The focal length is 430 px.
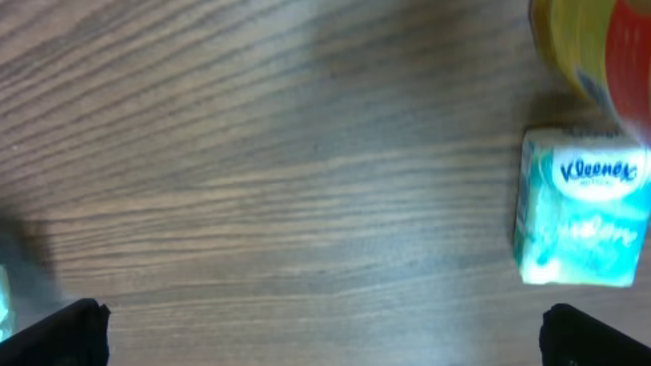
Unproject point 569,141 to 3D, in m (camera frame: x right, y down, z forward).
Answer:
(0.106, -0.018, 0.183)

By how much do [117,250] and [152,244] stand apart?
0.093 ft

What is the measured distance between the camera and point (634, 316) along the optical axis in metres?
0.245

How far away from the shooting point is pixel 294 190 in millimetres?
244

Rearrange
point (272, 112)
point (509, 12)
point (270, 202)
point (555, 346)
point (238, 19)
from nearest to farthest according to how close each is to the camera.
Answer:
point (555, 346) < point (509, 12) < point (238, 19) < point (272, 112) < point (270, 202)

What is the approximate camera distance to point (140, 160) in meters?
0.253

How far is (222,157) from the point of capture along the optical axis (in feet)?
0.794

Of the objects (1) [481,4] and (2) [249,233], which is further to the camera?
(2) [249,233]

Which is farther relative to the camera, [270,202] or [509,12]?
[270,202]

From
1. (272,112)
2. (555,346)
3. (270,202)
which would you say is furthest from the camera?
(270,202)

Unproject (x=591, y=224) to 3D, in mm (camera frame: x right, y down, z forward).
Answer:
(119, 18, 190)

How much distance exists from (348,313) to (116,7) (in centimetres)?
22.0

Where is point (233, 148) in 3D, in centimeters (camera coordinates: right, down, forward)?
(-5.0, -1.9, 23.8)

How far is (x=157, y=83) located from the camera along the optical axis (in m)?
0.227

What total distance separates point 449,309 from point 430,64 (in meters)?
0.152

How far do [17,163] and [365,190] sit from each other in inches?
8.49

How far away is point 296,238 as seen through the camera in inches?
10.25

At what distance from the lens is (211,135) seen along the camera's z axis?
23.6cm

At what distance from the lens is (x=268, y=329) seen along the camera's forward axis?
0.992 ft

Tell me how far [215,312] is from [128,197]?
9.9 centimetres

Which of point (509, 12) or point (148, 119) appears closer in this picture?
point (509, 12)

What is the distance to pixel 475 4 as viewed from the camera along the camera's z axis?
0.182m

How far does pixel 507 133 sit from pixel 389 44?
0.072 metres
